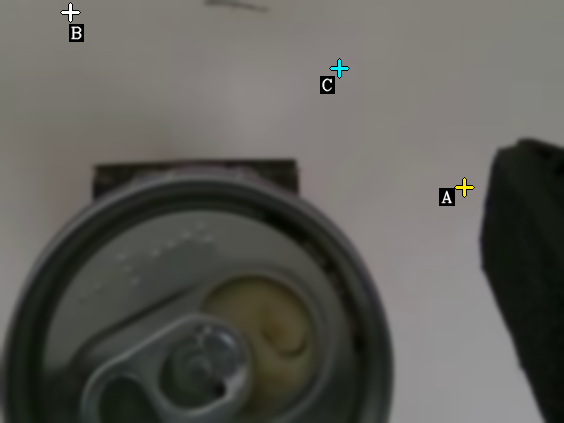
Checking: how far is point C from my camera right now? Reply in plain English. 26.2 centimeters.
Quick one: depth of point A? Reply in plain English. 26.5 centimeters.
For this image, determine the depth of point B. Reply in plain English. Maybe 25.3 centimeters.
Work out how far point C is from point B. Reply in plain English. roughly 9.6 centimeters
